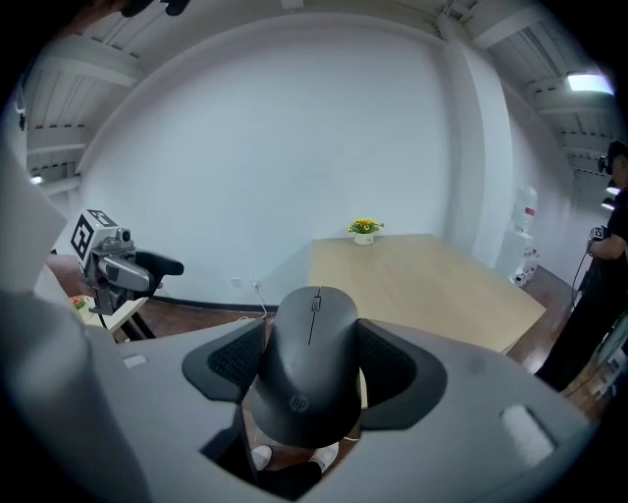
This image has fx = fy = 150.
Distance, the dark grey computer mouse seen at column 312, row 363 to the surface at column 264, row 162? Reply in plain English. -> From the dark grey computer mouse seen at column 312, row 363 to the surface at column 264, row 162 it is 1131mm.
how about the dark grey computer mouse seen at column 312, row 363, is it farther than 30mm from the camera
(yes/no) -> yes
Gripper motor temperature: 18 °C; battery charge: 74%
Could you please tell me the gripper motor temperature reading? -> The gripper motor temperature reading is 18 °C.
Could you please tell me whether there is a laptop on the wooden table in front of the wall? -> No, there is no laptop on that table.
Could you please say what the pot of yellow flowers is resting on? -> The light wooden table.
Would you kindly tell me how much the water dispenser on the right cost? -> I'm sorry, but I can't tell its price from the photo.
